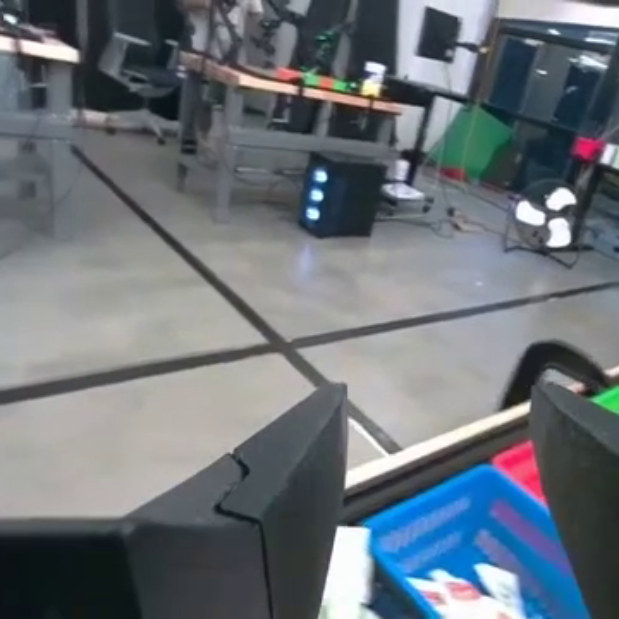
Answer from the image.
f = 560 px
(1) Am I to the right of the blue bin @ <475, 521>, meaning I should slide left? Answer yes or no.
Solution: No.
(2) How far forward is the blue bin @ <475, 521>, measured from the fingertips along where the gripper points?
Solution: 193 millimetres.
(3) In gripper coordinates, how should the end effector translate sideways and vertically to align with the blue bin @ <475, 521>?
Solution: Right 42 millimetres; down 191 millimetres.
